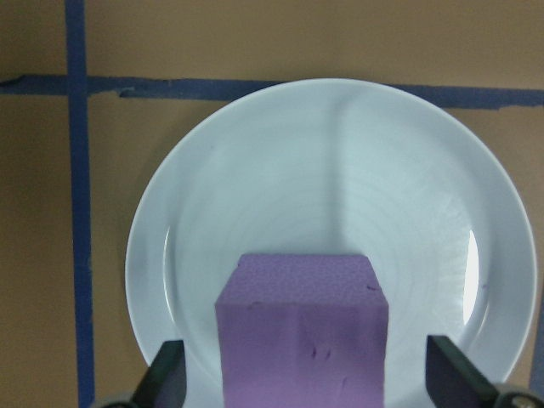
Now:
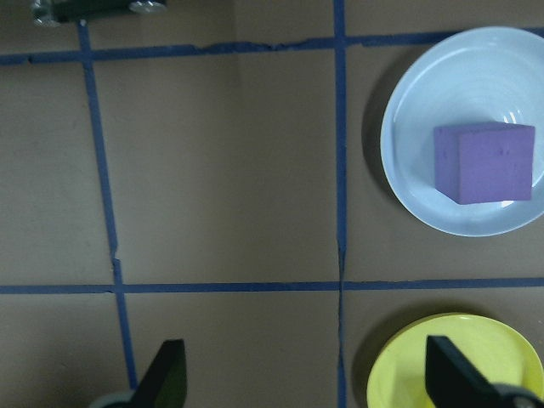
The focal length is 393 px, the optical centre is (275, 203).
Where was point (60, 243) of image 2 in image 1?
out of view
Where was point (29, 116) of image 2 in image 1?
out of view
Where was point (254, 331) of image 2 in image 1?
out of view
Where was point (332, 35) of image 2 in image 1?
[64, 72]
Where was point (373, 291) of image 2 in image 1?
out of view
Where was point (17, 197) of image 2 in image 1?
out of view
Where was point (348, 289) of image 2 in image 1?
out of view
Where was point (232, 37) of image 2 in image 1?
out of view
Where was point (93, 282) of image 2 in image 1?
out of view
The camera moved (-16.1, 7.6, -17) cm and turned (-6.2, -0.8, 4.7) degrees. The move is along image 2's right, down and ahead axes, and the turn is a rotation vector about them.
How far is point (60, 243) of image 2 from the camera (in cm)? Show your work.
Match in image 1: out of view, so can't triangulate
Estimated depth ~ 42.8 cm
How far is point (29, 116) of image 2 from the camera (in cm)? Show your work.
Match in image 1: out of view, so can't triangulate
Estimated depth ~ 39.6 cm
